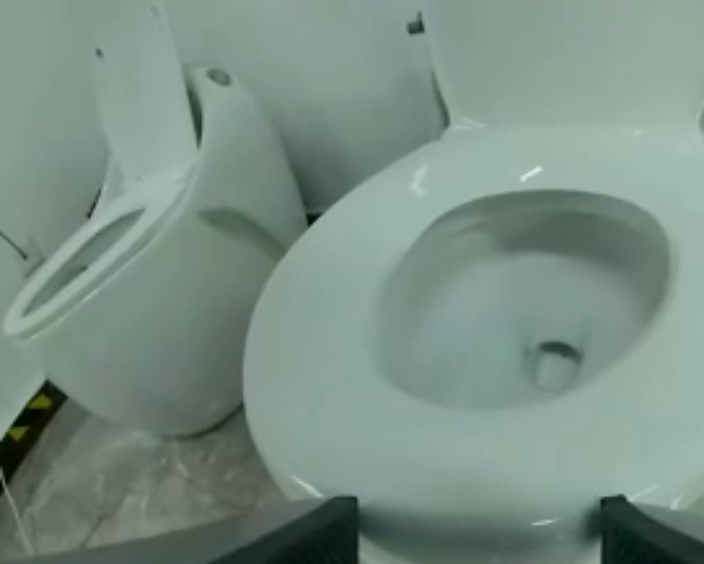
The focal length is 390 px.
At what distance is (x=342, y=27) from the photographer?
2.667ft

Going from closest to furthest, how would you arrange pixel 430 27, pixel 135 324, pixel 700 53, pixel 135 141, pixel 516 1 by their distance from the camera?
1. pixel 700 53
2. pixel 516 1
3. pixel 430 27
4. pixel 135 324
5. pixel 135 141

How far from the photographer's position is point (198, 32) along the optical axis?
1.010m

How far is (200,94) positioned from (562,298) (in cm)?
71.2

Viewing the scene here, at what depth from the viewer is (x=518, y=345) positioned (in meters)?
0.498

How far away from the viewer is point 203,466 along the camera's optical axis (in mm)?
757

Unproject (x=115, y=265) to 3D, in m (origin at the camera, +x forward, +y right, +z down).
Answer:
(0.598, -0.366, -0.029)

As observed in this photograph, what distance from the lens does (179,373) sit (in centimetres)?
72.5

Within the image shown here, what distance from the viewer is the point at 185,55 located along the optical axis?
3.567 feet

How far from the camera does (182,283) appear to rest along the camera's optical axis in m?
0.673

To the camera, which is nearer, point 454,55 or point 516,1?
point 516,1

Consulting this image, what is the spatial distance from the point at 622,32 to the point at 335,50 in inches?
26.66

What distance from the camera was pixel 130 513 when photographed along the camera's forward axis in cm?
73.4

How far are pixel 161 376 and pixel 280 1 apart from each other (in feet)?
2.729

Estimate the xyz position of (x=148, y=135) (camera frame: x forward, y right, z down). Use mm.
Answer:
(784, -421, -293)

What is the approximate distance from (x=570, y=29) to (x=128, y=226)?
86.1 cm

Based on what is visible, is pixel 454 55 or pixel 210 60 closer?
pixel 454 55

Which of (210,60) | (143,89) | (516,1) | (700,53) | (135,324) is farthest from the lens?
(210,60)

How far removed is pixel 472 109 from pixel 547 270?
0.759ft

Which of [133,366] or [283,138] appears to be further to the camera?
[283,138]

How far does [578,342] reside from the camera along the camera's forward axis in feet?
1.534

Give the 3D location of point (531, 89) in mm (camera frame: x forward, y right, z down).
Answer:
(411, 202, -239)

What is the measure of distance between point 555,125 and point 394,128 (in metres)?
0.552
